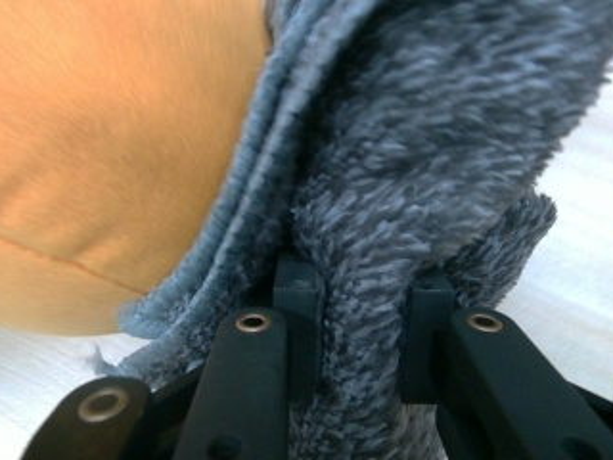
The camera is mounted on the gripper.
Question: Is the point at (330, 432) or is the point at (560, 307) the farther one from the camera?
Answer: point at (560, 307)

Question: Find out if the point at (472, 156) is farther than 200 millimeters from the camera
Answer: No.

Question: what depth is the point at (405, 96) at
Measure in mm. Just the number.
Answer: 67

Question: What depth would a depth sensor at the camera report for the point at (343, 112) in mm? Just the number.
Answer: 72

